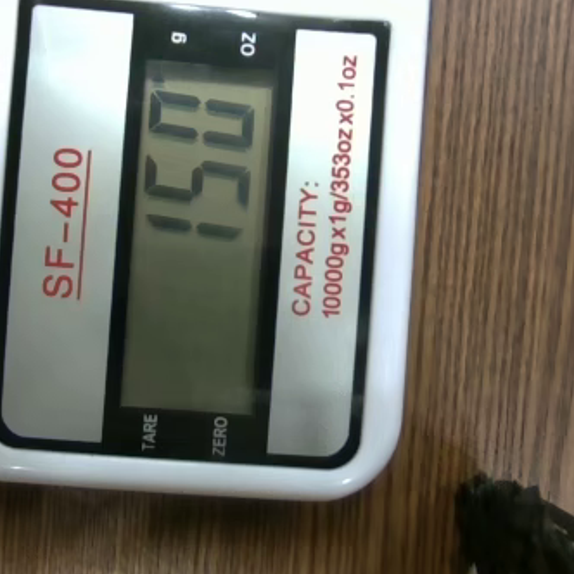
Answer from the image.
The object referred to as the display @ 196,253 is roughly 2 in long.
